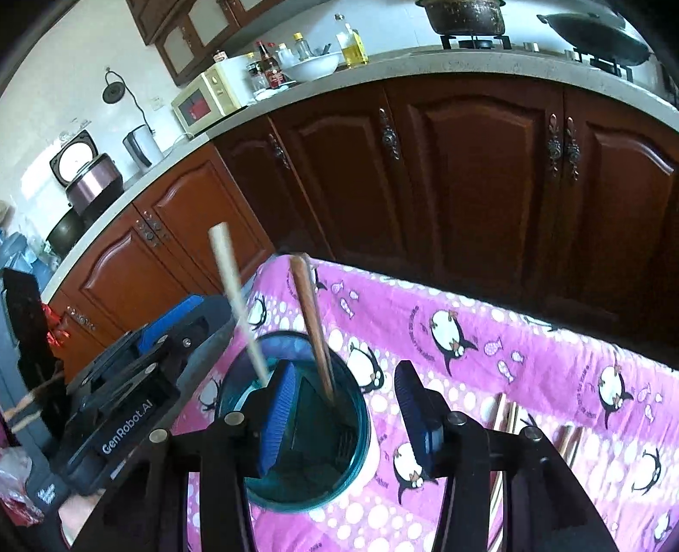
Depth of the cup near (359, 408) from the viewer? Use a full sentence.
The camera's distance to the cup near (359, 408) comes out to 5.8 in.

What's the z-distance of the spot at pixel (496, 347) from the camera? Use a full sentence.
From the viewpoint of this photo, the spot at pixel (496, 347) is 8.4 in away.

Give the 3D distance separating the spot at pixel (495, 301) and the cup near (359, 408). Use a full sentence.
The spot at pixel (495, 301) and the cup near (359, 408) sit about 32.6 in from each other.

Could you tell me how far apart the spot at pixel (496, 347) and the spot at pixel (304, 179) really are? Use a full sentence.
A straight line from the spot at pixel (496, 347) to the spot at pixel (304, 179) would be 32.3 in long.

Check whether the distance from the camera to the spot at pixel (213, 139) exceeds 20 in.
yes

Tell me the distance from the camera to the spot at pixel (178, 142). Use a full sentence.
The z-distance from the camera to the spot at pixel (178, 142) is 47.3 in.

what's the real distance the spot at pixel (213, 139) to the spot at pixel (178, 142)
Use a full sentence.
The vector from the spot at pixel (213, 139) to the spot at pixel (178, 142) has a length of 21.3 in.

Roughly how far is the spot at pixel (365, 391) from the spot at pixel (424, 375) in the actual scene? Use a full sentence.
The vector from the spot at pixel (365, 391) to the spot at pixel (424, 375) has a length of 2.6 in.

